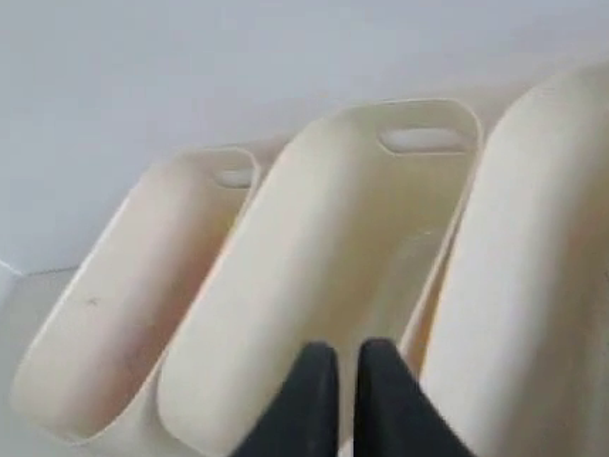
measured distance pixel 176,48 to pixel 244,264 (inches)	6.6
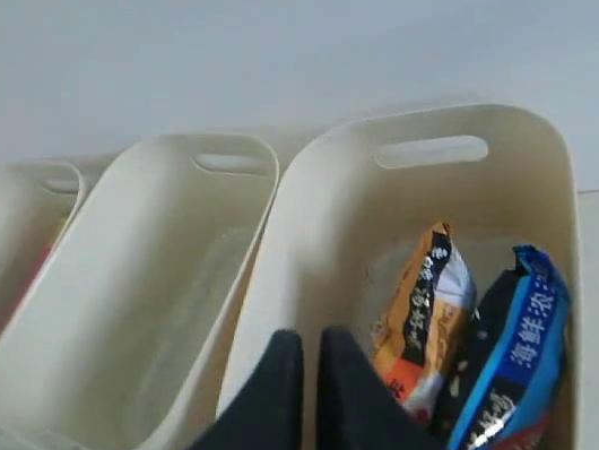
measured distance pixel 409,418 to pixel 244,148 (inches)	14.6
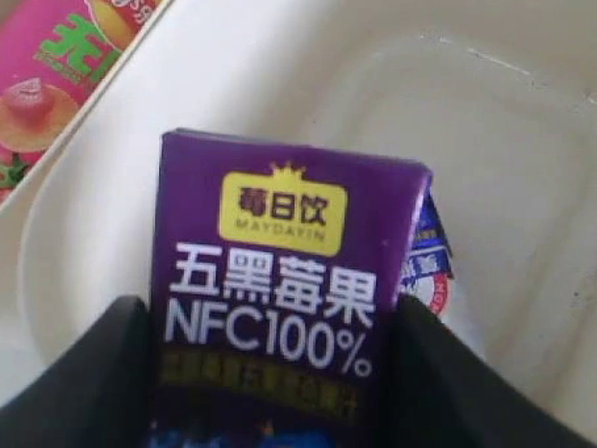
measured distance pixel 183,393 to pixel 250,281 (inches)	0.8
